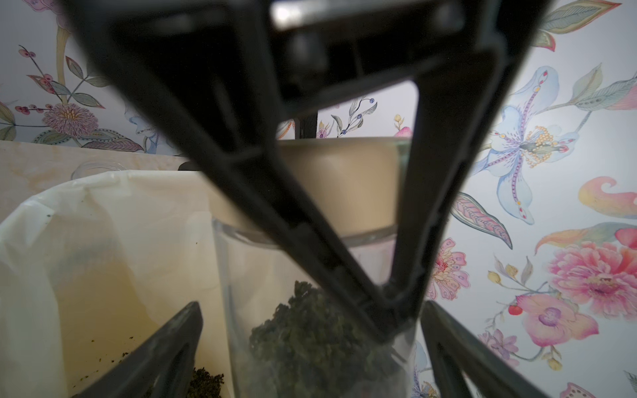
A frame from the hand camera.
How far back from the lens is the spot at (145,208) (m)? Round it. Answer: Approximately 0.21 meters
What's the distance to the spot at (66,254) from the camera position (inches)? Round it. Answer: Approximately 7 inches
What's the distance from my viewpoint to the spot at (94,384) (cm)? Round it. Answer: Approximately 6 centimeters
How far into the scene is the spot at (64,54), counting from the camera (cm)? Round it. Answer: Approximately 47 centimeters
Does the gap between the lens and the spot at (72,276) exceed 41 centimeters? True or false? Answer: False
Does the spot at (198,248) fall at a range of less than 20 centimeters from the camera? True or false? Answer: False
